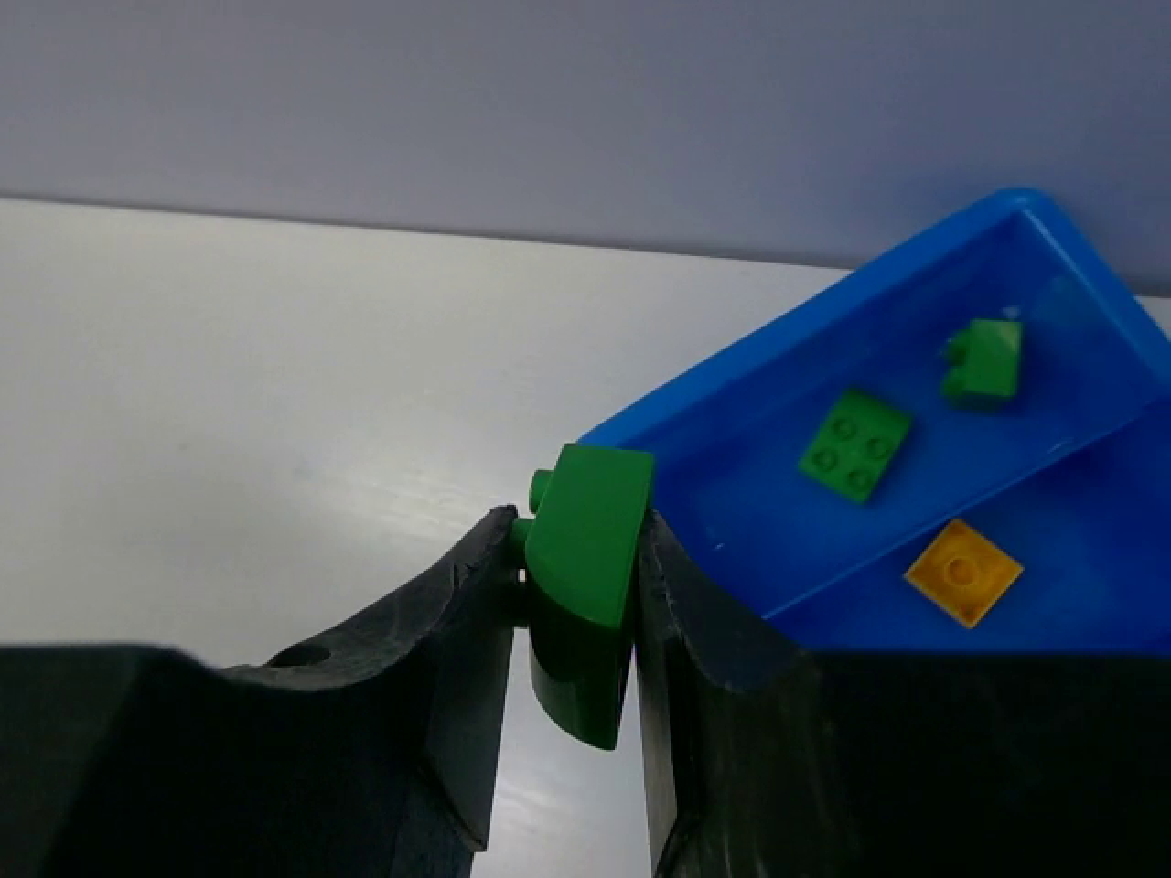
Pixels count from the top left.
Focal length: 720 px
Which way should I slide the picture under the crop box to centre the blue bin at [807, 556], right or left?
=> left
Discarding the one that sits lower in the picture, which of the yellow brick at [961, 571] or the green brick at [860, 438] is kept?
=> the green brick
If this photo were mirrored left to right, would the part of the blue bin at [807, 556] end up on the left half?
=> yes
